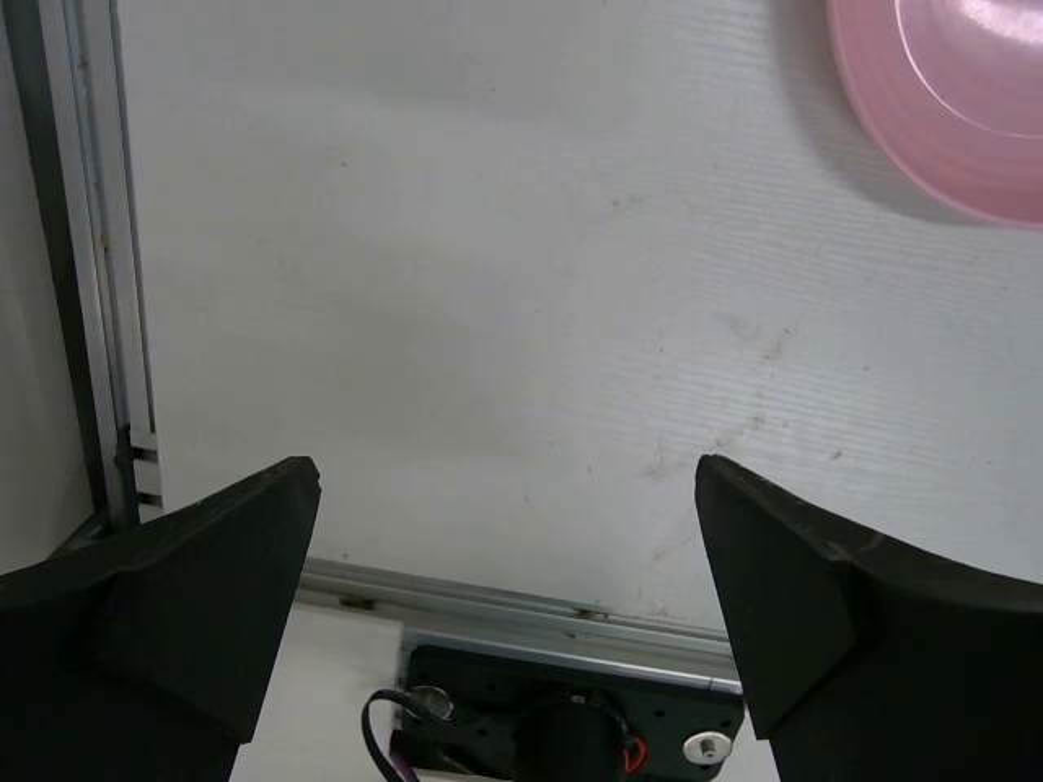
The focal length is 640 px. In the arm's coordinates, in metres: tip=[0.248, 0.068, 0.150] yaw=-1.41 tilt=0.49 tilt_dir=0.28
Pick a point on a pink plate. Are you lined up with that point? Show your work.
Pink plate: pixel (942, 74)
Spot straight below the gripper: (532, 311)
Error right in the picture ≈ 0.146 m
Error up in the picture ≈ 0.092 m
Picture right, in the arm's axes = (cos(yaw), sin(yaw)) = (cos(-1.41), sin(-1.41)) = (0.160, -0.987)
Picture up, in the arm's axes = (-sin(yaw), cos(yaw)) = (0.987, 0.160)
Move = error right · picture right + error up · picture up = 0.146 · (0.160, -0.987) + 0.092 · (0.987, 0.160) = (0.114, -0.129) m
New position = tip + move = (0.248, 0.068) + (0.114, -0.129) = (0.362, -0.061) m
Distance to move = √(0.114² + (-0.129)²) = 0.172 m
Lined up (within 0.02 m)? 0.172 ≥ 0.02, so no
